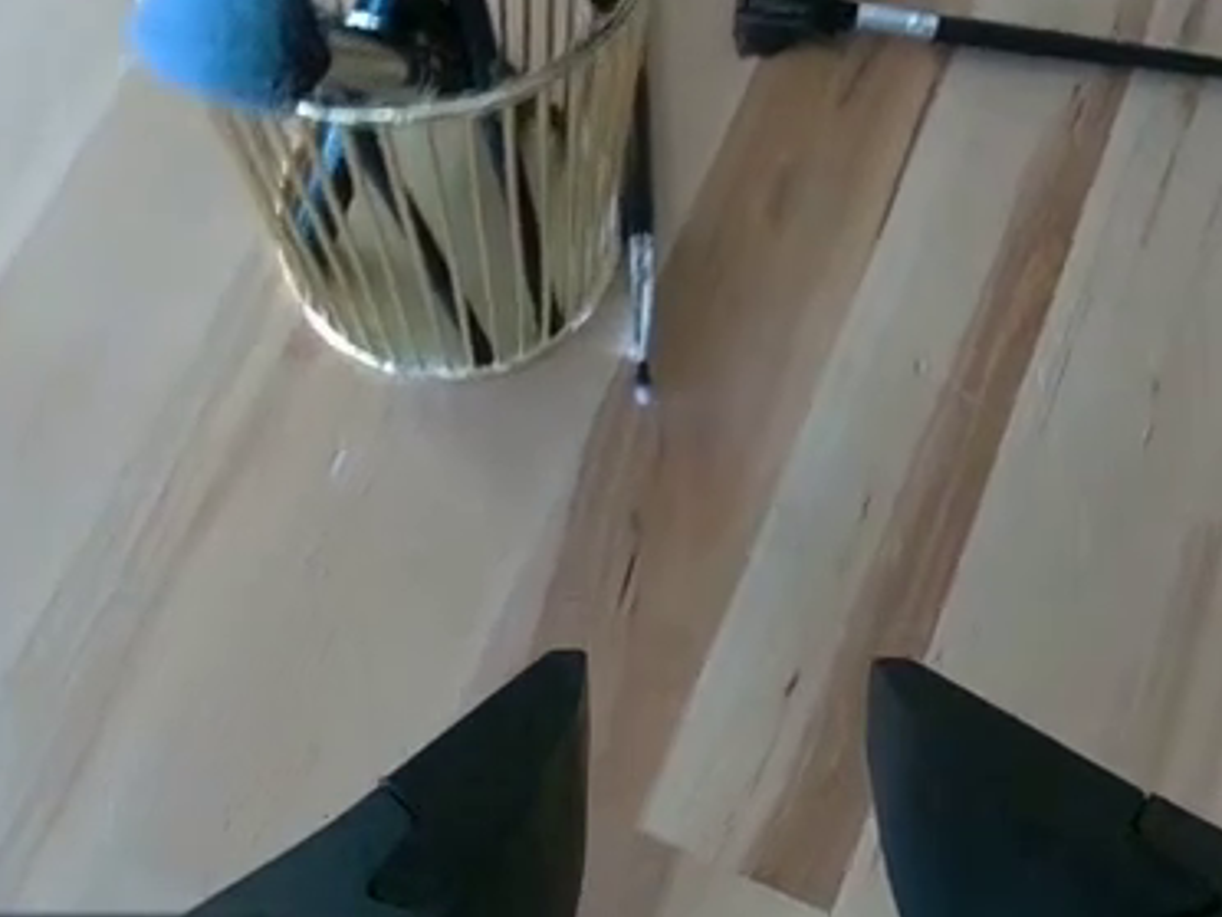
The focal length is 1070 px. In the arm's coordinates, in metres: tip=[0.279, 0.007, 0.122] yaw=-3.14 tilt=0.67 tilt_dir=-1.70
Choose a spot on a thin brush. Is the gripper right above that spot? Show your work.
Thin brush: at (638, 254)
Going straight down, the gripper lands at: (646, 794)
Offset right in the image ≈ -0.004 m
Offset up in the image ≈ 0.121 m
Image right, in the arm's axes = (cos(yaw), sin(yaw)) = (cos(-3.14), sin(-3.14)) = (-1.000, -0.002)
Image up, in the arm's axes = (-sin(yaw), cos(yaw)) = (0.002, -1.000)
Move = offset right * image right + offset up * image up = -0.004 * (-1.000, -0.002) + 0.121 * (0.002, -1.000) = (0.004, -0.121) m
New position = tip + move = (0.279, 0.007) + (0.004, -0.121) = (0.283, -0.114) m
Distance to move = sqrt(0.004^2 + (-0.121)^2) = 0.121 m
Lined up (within 0.02 m)? 0.121 >= 0.02, so no
